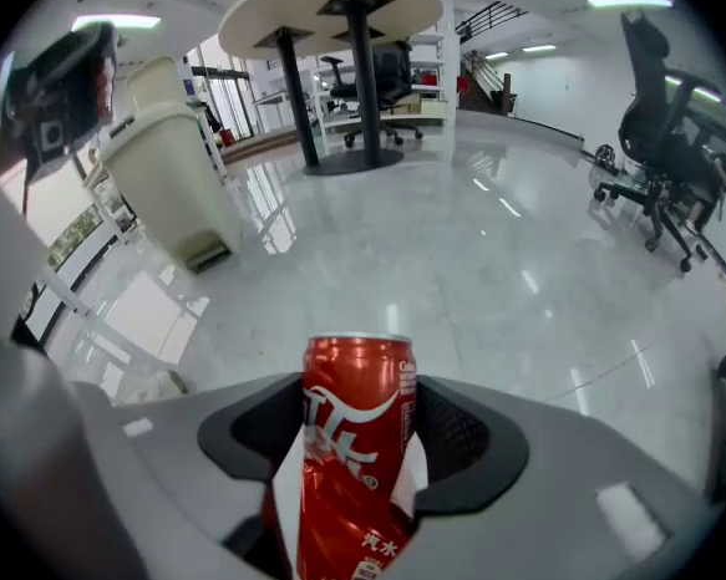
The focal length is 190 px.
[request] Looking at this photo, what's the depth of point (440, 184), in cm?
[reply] 58.1 cm
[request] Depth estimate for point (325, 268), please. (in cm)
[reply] 37.1 cm
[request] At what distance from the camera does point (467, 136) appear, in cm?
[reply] 148.7 cm
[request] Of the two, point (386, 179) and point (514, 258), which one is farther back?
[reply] Point (386, 179)
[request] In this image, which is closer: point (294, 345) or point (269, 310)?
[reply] Point (294, 345)
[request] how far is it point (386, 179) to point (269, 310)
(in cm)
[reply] 62.6 cm
